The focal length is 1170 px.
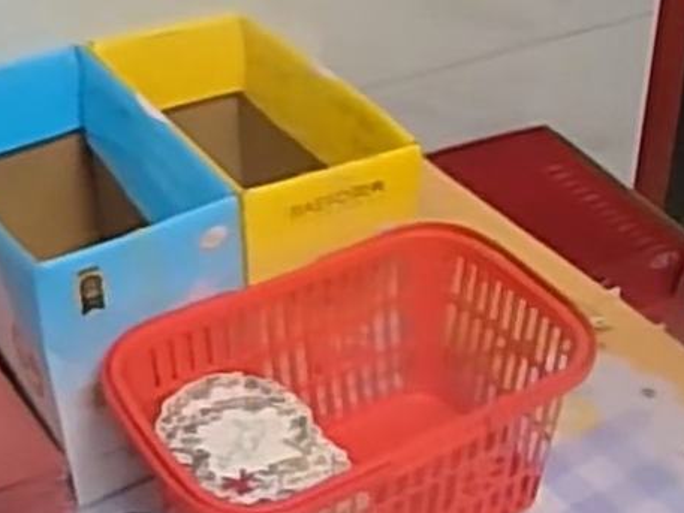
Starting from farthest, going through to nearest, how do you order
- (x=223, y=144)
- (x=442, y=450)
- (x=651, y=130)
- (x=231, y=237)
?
(x=651, y=130), (x=223, y=144), (x=231, y=237), (x=442, y=450)

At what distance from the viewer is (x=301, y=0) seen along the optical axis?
0.813 m

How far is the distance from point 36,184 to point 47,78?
77 mm

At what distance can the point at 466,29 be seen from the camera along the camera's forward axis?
3.736ft

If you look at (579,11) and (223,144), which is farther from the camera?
(579,11)

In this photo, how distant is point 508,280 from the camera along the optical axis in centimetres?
63.6

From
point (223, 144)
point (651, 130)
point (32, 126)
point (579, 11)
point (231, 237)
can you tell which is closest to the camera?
point (231, 237)

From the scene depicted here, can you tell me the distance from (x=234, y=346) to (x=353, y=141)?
154 millimetres

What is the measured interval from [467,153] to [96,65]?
0.455 meters

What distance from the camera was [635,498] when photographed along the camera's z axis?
646mm

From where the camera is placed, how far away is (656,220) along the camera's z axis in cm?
98.1

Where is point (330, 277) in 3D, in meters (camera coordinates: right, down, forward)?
(-0.006, 0.011, 0.650)

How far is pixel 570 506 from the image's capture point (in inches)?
25.30

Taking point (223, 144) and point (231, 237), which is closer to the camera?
point (231, 237)

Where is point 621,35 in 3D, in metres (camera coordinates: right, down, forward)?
(0.282, -0.223, 1.158)

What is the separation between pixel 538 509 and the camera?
63.9 centimetres

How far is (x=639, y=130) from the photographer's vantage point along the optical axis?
48.41 inches

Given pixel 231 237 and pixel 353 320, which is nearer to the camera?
pixel 231 237

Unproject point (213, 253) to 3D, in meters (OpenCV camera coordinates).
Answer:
(-0.066, -0.002, 0.607)

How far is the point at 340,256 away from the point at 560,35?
57.4 centimetres

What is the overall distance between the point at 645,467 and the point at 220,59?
38.3 cm

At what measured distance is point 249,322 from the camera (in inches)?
25.04

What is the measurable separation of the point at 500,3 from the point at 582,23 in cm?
8.3
